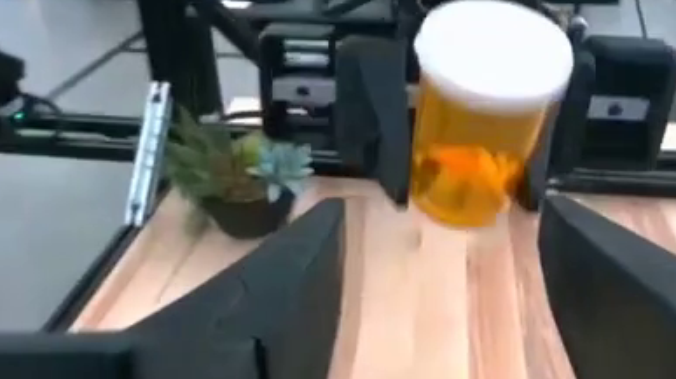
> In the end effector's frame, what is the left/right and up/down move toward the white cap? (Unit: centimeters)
right by 1.9 and up by 1.7
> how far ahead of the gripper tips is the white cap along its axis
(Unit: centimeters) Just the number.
6.7
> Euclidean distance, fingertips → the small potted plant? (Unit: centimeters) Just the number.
42.3
